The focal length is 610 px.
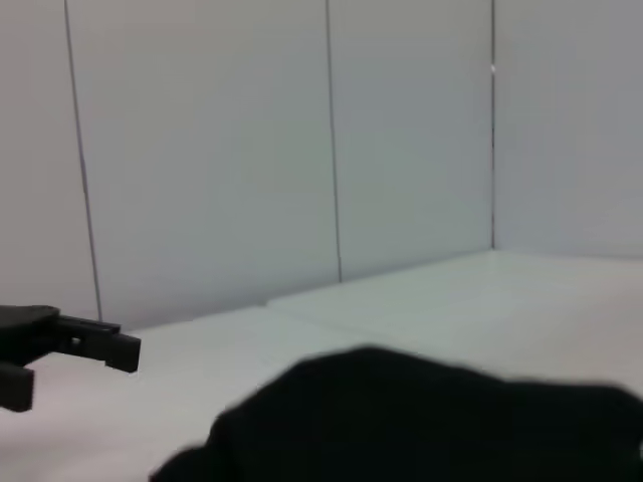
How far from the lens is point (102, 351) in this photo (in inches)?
18.17

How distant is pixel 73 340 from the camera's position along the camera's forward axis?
46.5 centimetres

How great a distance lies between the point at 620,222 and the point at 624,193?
51 millimetres

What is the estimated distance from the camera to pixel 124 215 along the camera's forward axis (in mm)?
816

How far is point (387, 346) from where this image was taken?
659 mm

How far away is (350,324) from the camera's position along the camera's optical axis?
2.495 feet

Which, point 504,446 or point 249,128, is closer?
point 504,446

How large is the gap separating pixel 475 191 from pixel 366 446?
86.2 cm

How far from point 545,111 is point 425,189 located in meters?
0.264

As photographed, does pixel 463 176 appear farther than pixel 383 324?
Yes

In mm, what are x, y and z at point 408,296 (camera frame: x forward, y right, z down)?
(902, 120, 81)

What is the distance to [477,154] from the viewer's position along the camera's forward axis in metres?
1.203

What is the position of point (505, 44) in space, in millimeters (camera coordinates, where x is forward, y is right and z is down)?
(1178, 342, -380)

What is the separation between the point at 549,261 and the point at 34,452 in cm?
91.1

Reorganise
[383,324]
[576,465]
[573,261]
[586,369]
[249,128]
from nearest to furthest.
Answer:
[576,465] → [586,369] → [383,324] → [249,128] → [573,261]

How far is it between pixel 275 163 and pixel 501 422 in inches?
22.97

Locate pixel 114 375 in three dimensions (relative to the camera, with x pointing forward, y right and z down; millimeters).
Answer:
(622, -217, 135)

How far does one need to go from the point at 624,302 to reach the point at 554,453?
0.452 m

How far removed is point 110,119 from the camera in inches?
31.34

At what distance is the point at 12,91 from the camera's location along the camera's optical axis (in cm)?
73.1

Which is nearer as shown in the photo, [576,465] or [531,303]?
[576,465]

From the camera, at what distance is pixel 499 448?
422 mm

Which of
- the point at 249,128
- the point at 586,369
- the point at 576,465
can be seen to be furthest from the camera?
the point at 249,128
